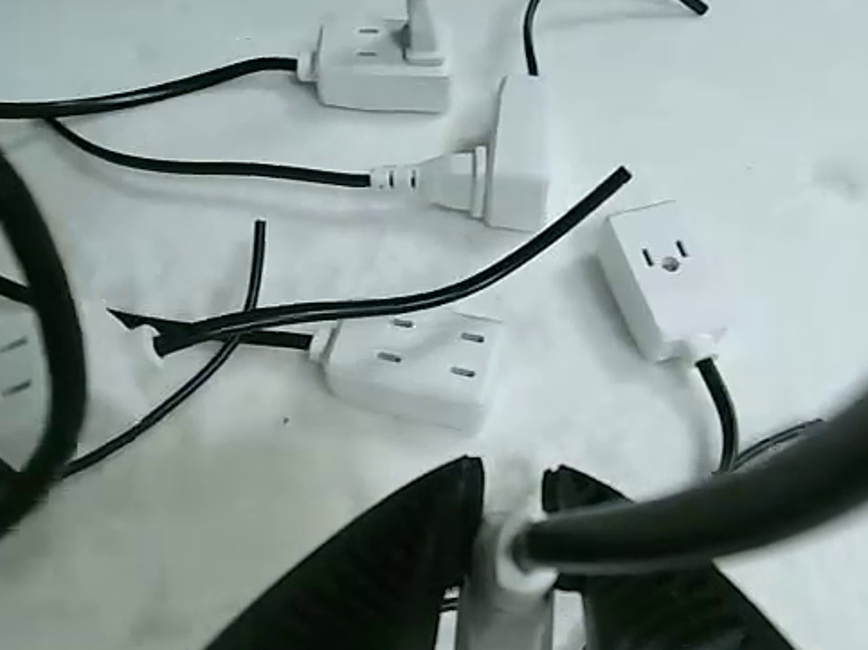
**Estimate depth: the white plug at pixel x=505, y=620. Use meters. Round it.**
0.12 m

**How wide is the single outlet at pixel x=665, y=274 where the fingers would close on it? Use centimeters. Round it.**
3 cm

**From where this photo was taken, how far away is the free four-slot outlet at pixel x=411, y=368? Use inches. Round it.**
9 in

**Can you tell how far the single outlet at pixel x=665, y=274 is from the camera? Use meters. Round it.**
0.26 m

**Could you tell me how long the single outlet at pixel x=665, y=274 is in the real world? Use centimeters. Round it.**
5 cm

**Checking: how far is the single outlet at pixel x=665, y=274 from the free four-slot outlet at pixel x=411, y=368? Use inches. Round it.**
3 in

